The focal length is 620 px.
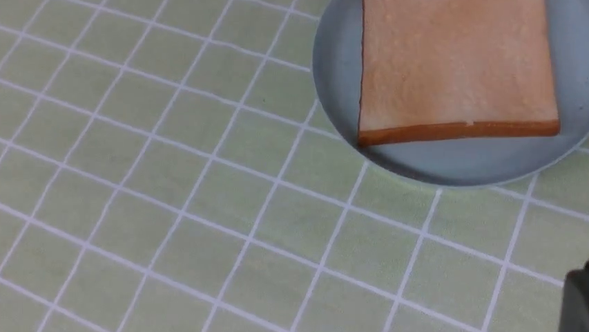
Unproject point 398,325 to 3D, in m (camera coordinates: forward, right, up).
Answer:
(0.335, 0.056, -0.086)

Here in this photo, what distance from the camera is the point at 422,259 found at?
346mm

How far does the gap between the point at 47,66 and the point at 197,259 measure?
0.659 ft

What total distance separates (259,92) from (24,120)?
17.1cm

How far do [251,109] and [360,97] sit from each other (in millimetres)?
73

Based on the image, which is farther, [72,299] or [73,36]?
[73,36]

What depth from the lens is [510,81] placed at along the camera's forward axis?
1.154 ft

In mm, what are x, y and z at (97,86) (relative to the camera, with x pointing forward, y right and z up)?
(458, -138, 56)

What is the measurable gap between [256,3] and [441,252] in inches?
8.90

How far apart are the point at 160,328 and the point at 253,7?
227 millimetres

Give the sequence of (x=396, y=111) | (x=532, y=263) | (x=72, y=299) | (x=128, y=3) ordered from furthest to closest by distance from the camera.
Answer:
1. (x=128, y=3)
2. (x=72, y=299)
3. (x=396, y=111)
4. (x=532, y=263)

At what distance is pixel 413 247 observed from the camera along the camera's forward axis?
0.350 meters

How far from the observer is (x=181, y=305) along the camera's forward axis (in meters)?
0.374

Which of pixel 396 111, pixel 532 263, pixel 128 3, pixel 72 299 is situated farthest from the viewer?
pixel 128 3

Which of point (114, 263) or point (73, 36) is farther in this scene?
point (73, 36)

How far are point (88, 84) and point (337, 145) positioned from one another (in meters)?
0.191

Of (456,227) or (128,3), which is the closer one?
(456,227)

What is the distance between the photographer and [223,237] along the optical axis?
1.261 feet

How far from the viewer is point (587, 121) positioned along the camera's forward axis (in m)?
0.345

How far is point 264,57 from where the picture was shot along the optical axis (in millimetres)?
433

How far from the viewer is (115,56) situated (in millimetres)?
466

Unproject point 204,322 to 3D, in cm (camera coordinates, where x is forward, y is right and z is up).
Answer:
(36.6, -5.1, -8.9)

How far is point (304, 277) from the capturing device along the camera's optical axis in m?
0.360
